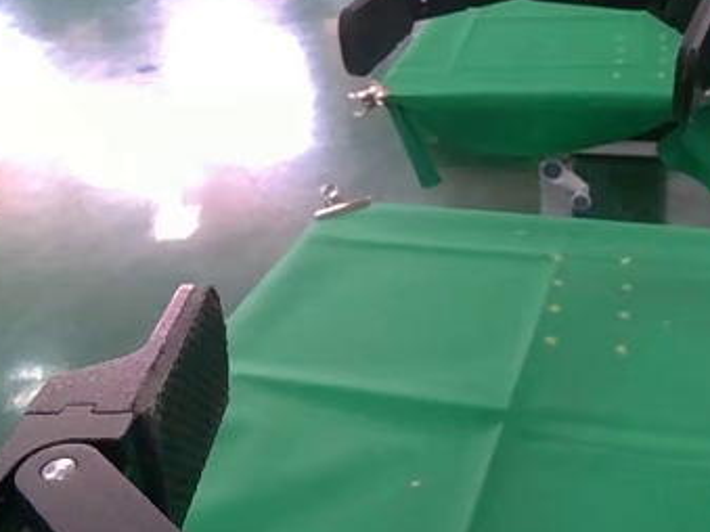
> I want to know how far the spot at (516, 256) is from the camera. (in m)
1.013m
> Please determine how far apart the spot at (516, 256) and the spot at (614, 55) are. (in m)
0.678m
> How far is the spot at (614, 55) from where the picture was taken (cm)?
152.8cm
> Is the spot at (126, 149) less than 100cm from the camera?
no
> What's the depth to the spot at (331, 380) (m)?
0.853m
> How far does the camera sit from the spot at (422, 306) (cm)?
94.3cm
